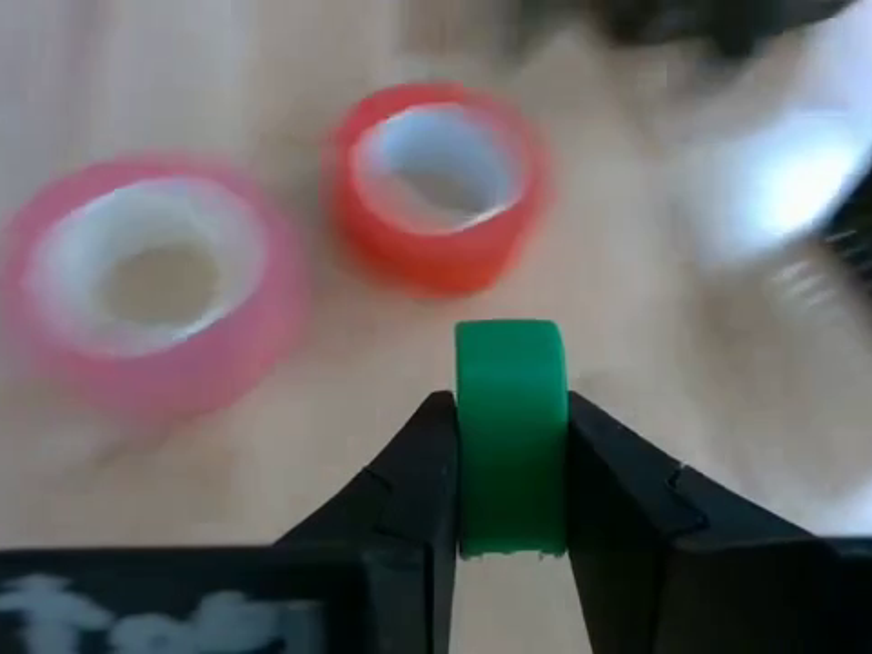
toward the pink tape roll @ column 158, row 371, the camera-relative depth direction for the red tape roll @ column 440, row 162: closer
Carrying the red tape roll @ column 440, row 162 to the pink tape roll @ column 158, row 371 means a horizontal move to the left in the frame.
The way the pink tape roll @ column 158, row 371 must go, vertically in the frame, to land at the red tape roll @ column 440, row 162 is up.
